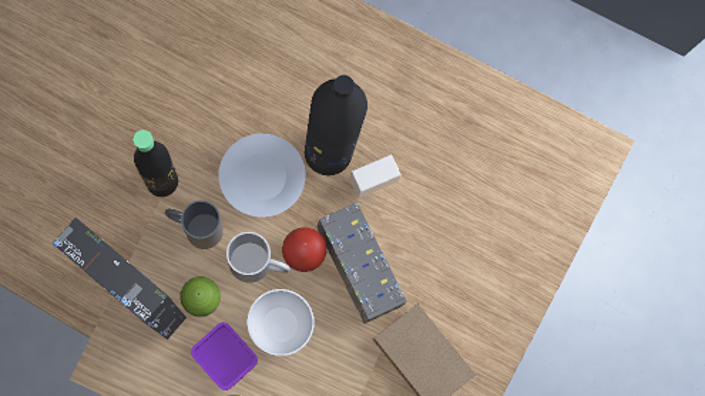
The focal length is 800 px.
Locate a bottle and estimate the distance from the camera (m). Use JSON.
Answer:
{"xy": [333, 124], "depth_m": 1.248}

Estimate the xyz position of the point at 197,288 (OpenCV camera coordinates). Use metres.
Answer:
(-0.264, 0.153, 1.337)

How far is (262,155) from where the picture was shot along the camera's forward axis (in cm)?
147.4

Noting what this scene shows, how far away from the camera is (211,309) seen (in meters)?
1.35

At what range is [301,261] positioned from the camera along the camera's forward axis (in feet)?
4.49

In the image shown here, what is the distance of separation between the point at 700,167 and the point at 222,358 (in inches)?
61.40

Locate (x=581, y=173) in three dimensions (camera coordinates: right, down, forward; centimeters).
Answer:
(41.1, -4.3, 153.1)

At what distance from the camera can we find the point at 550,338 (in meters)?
2.18

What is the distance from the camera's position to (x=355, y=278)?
1369 mm

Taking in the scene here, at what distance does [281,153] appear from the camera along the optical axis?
1473 mm

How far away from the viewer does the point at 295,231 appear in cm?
138.7

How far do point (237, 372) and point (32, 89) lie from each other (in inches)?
25.96

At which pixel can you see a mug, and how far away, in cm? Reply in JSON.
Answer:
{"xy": [200, 224], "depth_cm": 142.8}

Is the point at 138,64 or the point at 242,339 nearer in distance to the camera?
the point at 242,339

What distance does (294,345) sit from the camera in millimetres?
1374

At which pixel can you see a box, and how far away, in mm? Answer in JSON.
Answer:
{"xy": [361, 262], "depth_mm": 1378}

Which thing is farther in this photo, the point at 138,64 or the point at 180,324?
the point at 138,64

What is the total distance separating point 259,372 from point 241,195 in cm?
32.0

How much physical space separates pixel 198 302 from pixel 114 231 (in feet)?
0.73
